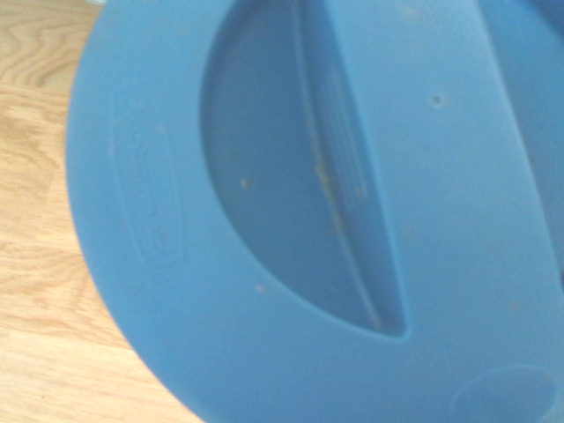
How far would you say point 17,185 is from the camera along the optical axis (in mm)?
337

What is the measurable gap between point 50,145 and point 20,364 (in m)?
0.133

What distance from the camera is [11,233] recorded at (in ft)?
1.096

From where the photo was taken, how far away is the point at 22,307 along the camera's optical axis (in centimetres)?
32.3

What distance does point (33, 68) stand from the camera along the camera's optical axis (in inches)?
13.83

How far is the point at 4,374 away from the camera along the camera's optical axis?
0.312m

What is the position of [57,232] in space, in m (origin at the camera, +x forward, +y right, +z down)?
(0.334, -0.140, 0.016)

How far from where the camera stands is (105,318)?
0.322m

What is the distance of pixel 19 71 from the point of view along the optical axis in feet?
1.153

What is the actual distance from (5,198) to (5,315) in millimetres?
72

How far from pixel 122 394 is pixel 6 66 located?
22.2 centimetres

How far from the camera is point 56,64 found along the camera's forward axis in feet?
1.152

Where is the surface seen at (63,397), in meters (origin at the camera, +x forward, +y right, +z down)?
(0.310, -0.126, 0.110)

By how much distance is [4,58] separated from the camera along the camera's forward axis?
0.354m

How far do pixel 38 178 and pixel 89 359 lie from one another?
0.117m

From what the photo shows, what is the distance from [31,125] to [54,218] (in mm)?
62

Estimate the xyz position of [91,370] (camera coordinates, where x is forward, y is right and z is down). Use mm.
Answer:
(314, -112, 96)

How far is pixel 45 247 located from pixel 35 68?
118 millimetres
